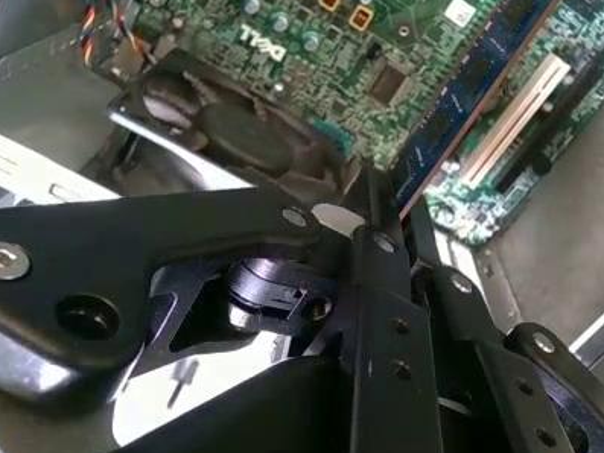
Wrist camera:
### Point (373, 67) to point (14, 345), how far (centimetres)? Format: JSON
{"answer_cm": 29}

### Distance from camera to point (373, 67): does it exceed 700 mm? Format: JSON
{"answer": false}

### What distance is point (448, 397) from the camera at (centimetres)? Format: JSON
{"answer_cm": 9}

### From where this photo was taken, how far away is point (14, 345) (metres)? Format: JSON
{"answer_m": 0.07}

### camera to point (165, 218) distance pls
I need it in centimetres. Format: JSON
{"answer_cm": 10}

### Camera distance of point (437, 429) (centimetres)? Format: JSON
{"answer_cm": 7}

